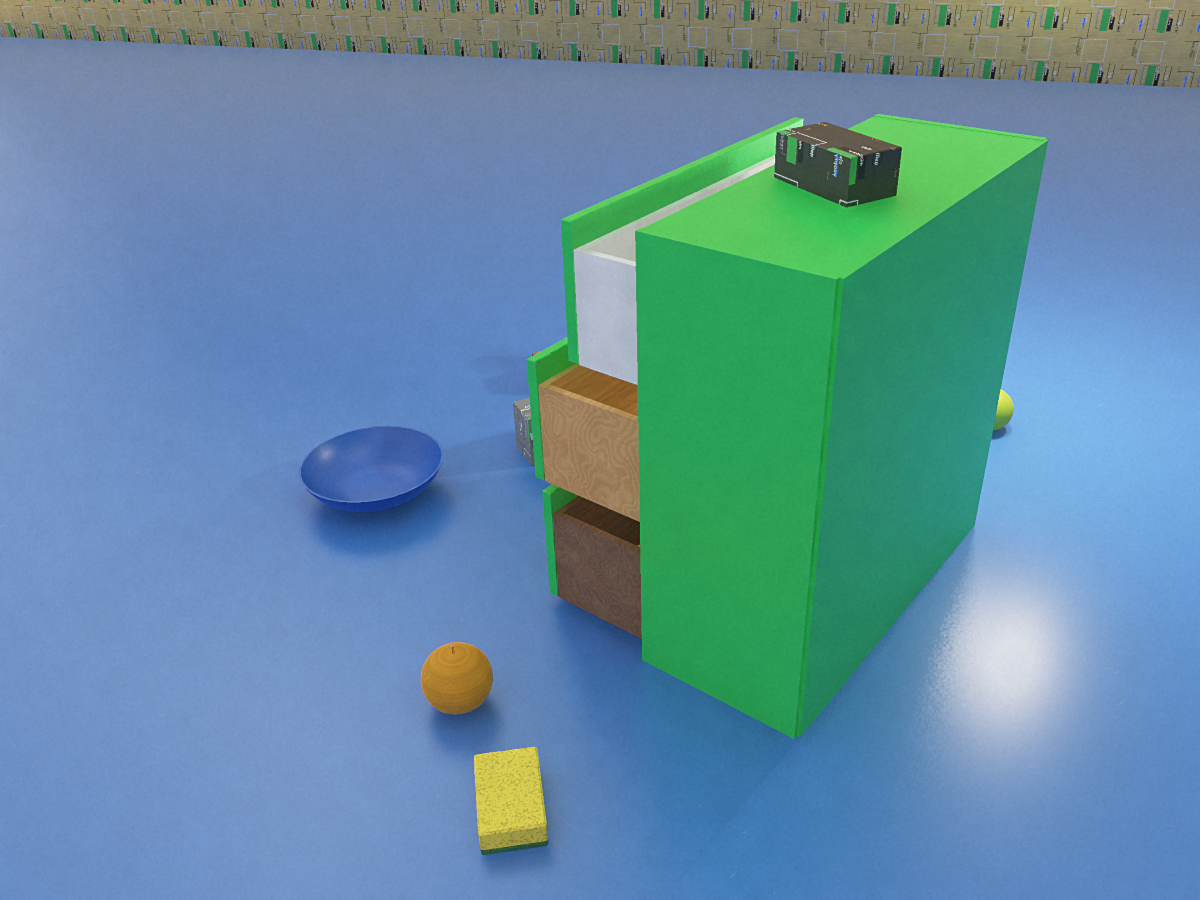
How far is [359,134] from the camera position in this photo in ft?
9.974

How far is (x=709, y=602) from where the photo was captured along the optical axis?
1.026m

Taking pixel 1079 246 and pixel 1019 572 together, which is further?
pixel 1079 246

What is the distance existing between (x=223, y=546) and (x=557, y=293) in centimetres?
88.1

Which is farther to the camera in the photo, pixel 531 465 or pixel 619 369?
pixel 531 465

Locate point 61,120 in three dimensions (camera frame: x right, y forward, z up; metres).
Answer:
(-1.706, 3.306, 1.044)

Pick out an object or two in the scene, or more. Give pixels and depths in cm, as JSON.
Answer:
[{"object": "box", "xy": [837, 163], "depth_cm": 90.7}, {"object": "bowl", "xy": [371, 467], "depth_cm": 147.9}]

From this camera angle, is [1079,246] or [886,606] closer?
[886,606]

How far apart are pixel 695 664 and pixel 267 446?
2.587 ft

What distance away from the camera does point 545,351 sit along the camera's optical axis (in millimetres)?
1078

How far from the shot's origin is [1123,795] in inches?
37.91

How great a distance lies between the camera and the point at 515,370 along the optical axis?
173.1 centimetres

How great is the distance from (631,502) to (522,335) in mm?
842

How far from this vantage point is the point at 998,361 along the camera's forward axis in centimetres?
117.7

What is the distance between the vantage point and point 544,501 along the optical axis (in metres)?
1.150

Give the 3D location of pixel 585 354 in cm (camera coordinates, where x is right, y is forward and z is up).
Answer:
(-1.4, 101.0, 9.2)

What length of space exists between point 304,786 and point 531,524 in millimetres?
464

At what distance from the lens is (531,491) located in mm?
1424
